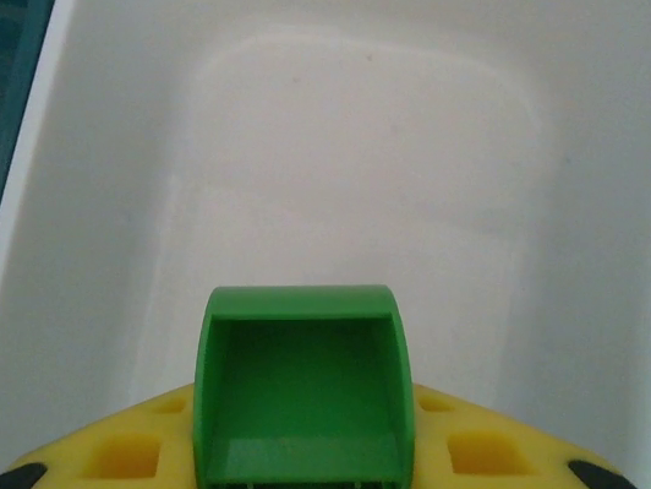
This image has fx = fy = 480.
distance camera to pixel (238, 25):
17 cm
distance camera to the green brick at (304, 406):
7 cm
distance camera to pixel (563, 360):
14 cm
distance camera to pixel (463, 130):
17 cm
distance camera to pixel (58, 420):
15 cm
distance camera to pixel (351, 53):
17 cm
